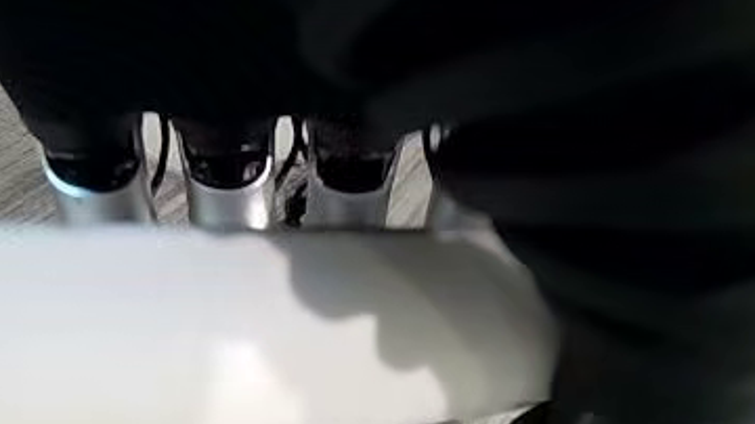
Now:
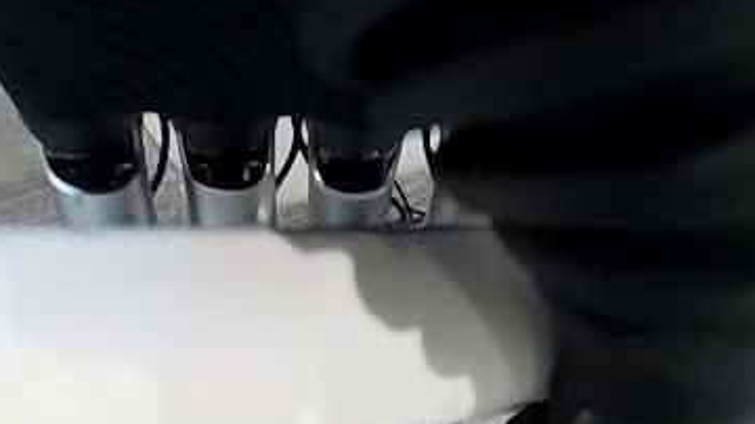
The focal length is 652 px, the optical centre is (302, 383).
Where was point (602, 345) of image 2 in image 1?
on the gripper
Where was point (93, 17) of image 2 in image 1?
on the gripper
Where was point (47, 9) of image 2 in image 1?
on the gripper
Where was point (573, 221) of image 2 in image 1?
on the gripper
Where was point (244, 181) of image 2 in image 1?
on the gripper
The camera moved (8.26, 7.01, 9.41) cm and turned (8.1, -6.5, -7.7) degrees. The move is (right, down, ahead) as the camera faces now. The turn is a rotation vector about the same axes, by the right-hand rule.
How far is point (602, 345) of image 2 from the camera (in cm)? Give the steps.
In image 1: it moves with the camera, so can't triangulate
Depth ≈ 7.9 cm
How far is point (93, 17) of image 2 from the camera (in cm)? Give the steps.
In image 1: it moves with the camera, so can't triangulate
Depth ≈ 6.4 cm
